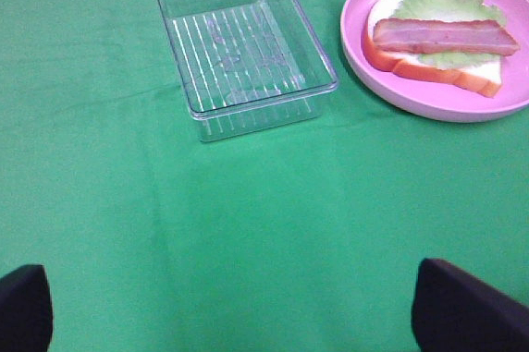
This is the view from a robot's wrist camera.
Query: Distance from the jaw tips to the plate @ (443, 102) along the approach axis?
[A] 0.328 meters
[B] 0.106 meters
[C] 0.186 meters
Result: [A] 0.328 meters
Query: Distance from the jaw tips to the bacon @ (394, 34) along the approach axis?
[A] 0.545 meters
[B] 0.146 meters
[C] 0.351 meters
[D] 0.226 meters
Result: [C] 0.351 meters
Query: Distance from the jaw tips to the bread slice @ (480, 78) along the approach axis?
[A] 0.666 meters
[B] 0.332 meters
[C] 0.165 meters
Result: [B] 0.332 meters
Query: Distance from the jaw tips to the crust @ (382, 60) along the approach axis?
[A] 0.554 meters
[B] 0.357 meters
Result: [B] 0.357 meters
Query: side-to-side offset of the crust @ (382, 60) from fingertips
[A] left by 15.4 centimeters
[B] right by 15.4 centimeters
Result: [B] right by 15.4 centimeters
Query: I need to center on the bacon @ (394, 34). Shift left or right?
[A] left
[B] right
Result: [B] right
